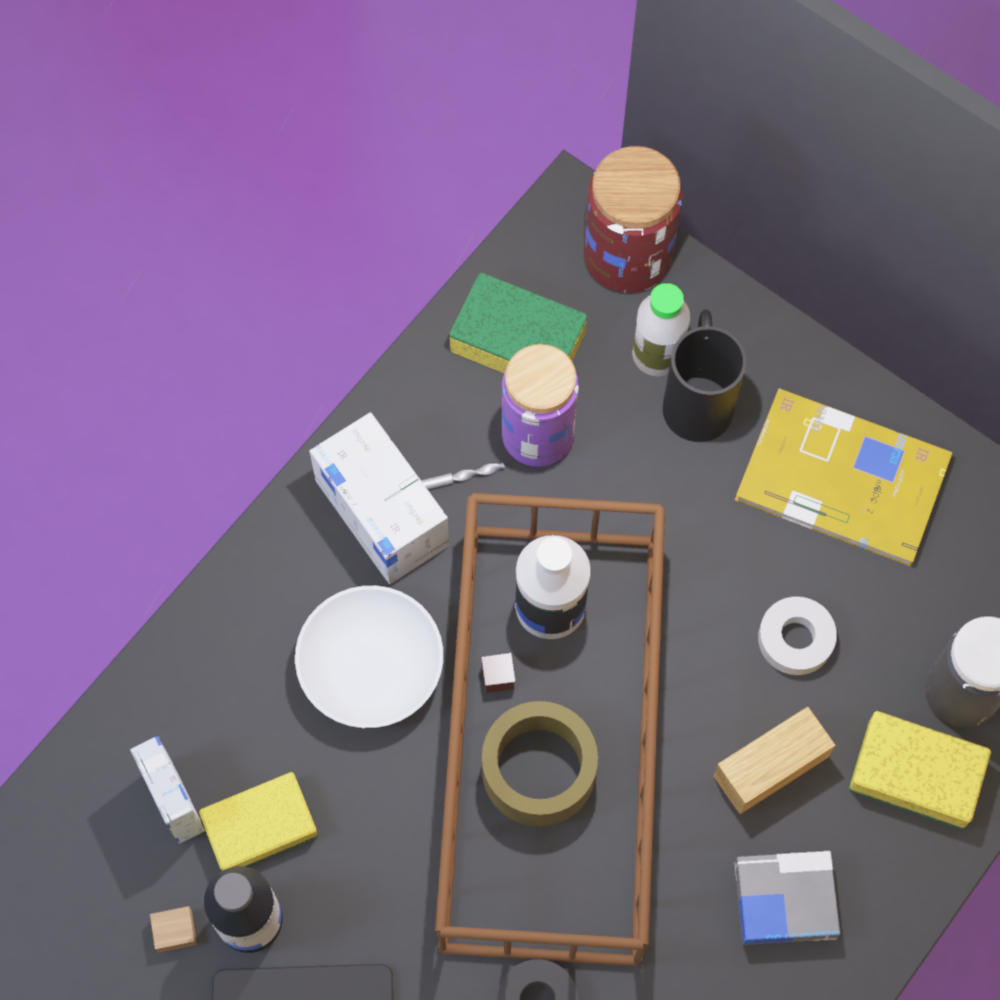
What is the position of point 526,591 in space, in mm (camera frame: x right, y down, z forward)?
(24, 81, 1902)

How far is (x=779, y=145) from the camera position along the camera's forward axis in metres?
2.16

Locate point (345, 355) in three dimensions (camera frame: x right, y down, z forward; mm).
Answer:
(-199, -187, 2764)

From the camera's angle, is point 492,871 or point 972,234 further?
point 972,234

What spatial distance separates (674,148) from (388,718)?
743 millimetres

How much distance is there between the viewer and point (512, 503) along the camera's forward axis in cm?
194.0

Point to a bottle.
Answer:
(243, 909)

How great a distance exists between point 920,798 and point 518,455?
1.606ft

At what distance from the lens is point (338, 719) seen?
1.93 metres

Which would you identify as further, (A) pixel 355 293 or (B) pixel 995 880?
(A) pixel 355 293

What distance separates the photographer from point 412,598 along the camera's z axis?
2007mm

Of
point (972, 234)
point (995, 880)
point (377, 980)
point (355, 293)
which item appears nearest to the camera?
point (377, 980)

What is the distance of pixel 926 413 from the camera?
6.812 ft

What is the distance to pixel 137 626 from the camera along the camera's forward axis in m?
2.63

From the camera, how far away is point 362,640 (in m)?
1.99

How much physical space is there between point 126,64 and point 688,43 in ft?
3.51

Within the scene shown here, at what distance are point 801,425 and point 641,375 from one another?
6.41 inches

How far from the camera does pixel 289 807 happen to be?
1907mm
